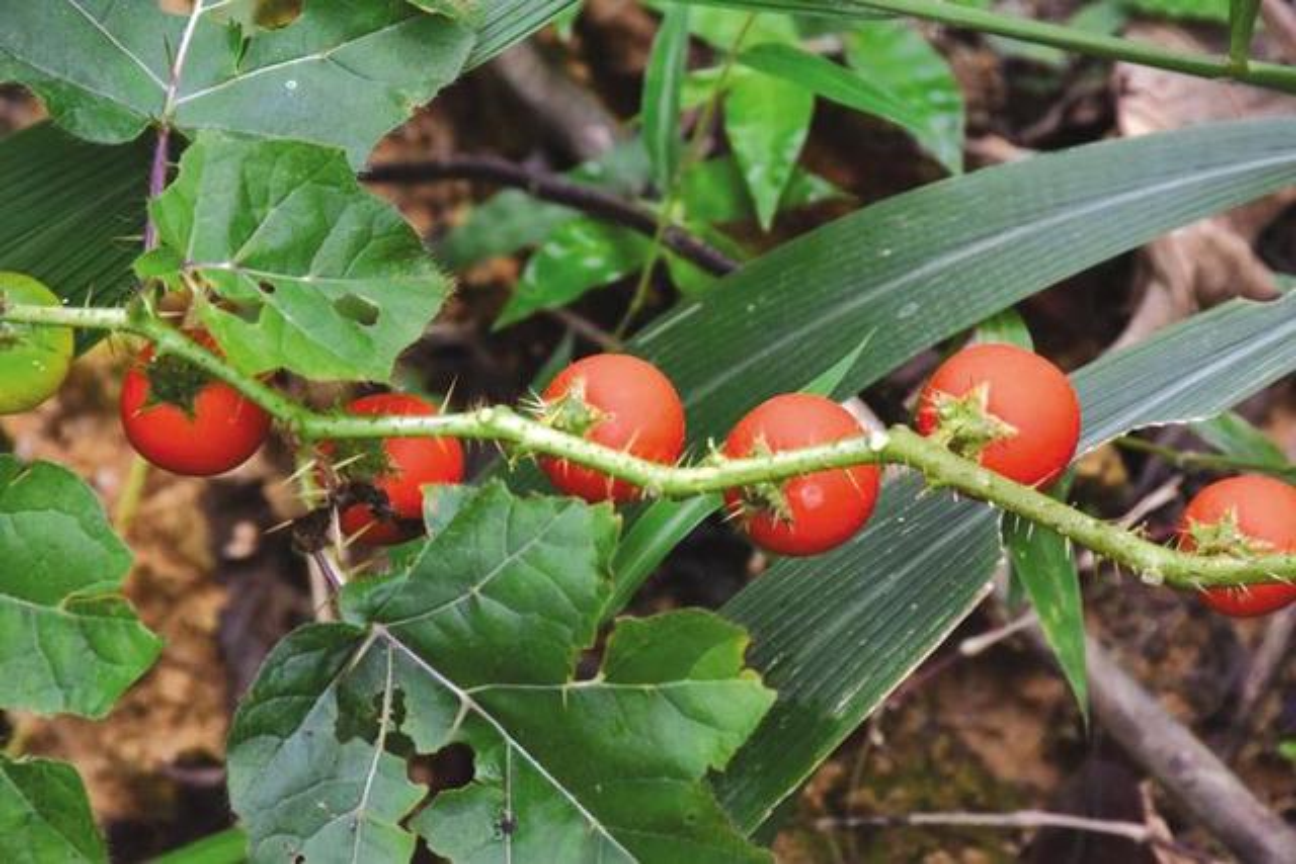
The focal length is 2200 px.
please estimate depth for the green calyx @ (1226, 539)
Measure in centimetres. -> 20.6
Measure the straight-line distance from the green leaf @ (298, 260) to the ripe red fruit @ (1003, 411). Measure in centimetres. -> 7.2
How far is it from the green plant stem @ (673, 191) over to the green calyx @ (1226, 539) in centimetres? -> 14.6
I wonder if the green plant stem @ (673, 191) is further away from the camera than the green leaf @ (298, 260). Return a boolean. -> True
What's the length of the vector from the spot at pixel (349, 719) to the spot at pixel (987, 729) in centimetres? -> 16.3
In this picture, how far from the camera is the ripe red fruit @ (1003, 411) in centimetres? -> 21.2
